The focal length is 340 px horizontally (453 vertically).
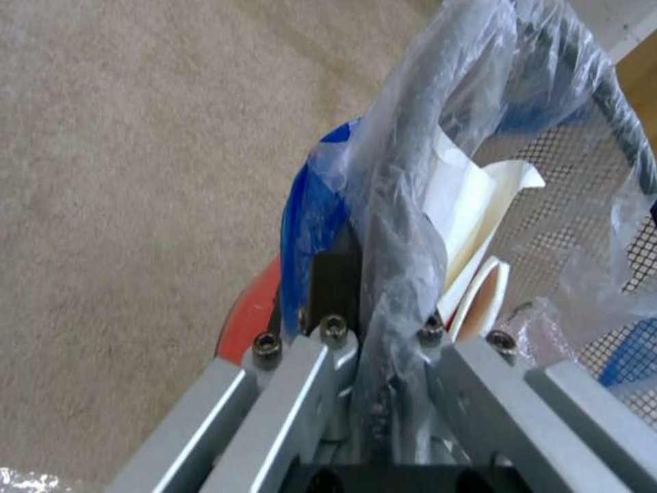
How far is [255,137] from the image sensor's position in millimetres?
550

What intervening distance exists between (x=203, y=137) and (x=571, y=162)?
18.32 inches

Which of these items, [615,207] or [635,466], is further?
[615,207]

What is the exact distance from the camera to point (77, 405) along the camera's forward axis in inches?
13.22

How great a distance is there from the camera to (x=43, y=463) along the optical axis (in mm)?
311

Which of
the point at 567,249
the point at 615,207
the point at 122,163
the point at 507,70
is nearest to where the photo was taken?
the point at 507,70

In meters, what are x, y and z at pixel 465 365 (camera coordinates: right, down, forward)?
(0.032, 0.022, 0.079)

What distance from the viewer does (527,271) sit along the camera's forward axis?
217mm

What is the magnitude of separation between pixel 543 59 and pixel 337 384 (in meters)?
0.133

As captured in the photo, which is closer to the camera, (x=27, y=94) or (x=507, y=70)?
(x=507, y=70)

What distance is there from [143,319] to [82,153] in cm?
18.1

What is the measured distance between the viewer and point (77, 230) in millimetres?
388

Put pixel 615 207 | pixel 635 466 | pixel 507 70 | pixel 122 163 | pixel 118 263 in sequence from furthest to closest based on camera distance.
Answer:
1. pixel 122 163
2. pixel 118 263
3. pixel 615 207
4. pixel 507 70
5. pixel 635 466

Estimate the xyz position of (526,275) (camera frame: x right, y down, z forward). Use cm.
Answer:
(12.9, 1.6, 21.8)

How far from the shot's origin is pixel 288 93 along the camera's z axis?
0.617 meters

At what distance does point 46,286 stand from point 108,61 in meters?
0.259

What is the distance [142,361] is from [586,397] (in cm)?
40.9

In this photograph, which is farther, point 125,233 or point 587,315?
point 125,233

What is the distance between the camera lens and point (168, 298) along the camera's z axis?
408 mm

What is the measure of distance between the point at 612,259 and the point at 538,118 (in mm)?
79

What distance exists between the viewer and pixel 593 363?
207 mm

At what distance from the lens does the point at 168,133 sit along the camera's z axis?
0.482m

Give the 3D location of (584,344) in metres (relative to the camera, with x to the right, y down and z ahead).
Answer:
(0.158, 0.047, 0.205)
